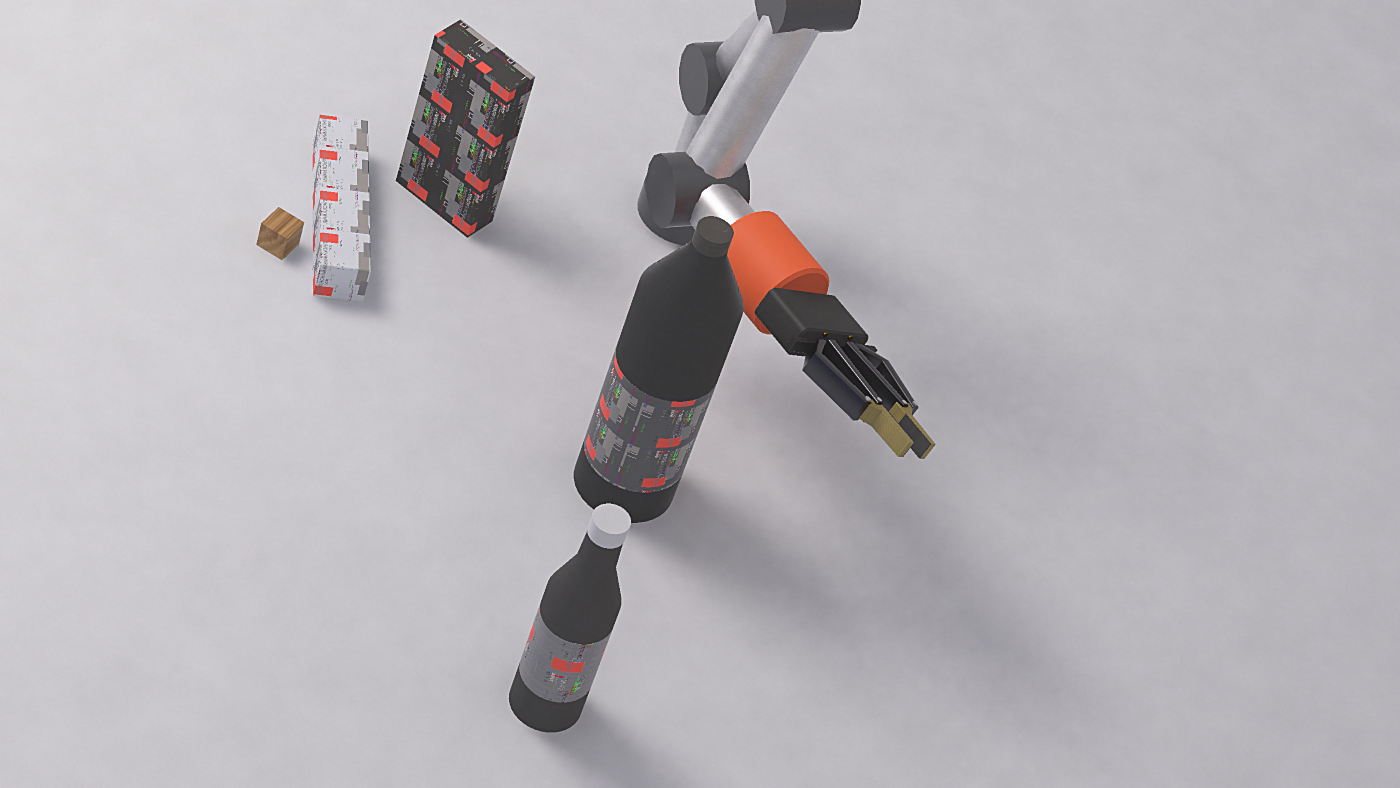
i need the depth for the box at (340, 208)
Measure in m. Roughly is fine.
3.1m
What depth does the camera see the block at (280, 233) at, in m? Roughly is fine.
3.1m
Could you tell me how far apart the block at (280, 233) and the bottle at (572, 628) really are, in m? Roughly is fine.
0.5m
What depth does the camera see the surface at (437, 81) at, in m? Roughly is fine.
3.1m
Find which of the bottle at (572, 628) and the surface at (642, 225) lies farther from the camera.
the surface at (642, 225)
